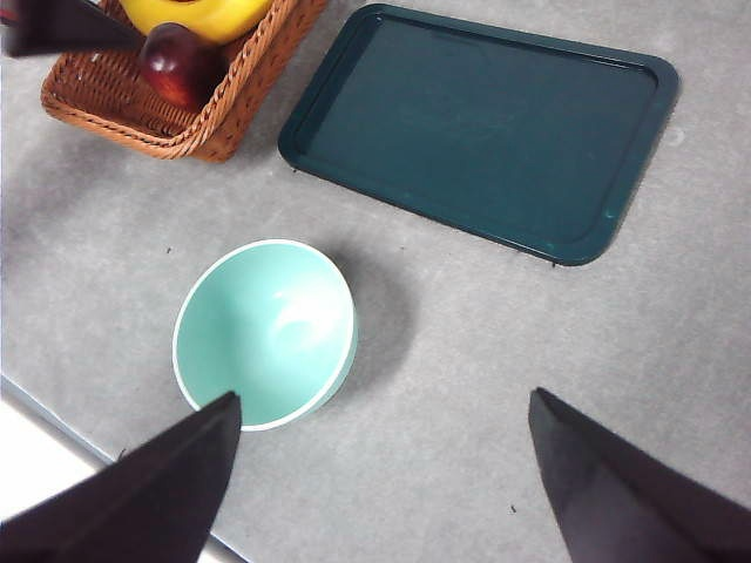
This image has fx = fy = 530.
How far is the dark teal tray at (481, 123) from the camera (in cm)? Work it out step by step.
True size ≈ 26.8 cm
Edge pixels: (324, 60), (642, 173)
Size in the image = sqrt((642 - 324)^2 + (173 - 60)^2) = 337 px
Depth = focal length * true size / size in the image = 530 * 26.8 / 337 = 42.1 cm
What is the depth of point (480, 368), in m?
0.333
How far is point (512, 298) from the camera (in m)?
0.343
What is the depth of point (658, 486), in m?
0.079
